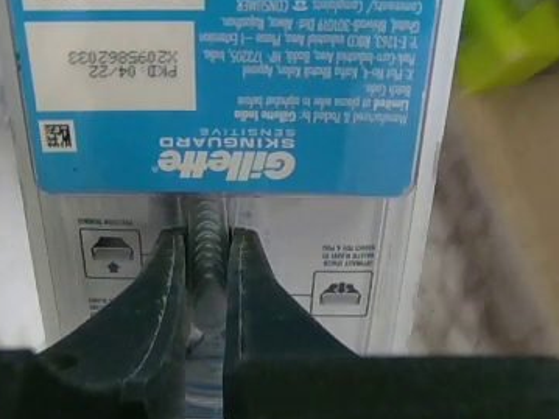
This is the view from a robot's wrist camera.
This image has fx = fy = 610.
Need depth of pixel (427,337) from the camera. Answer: 58.9 centimeters.
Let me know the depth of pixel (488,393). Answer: 3.4 centimeters.
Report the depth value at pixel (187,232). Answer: 13.6 centimeters.
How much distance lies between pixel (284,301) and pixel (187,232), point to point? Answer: 4.3 centimeters.
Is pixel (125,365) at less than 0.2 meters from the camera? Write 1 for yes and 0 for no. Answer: 1
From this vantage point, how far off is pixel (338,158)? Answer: 12.4 centimeters.
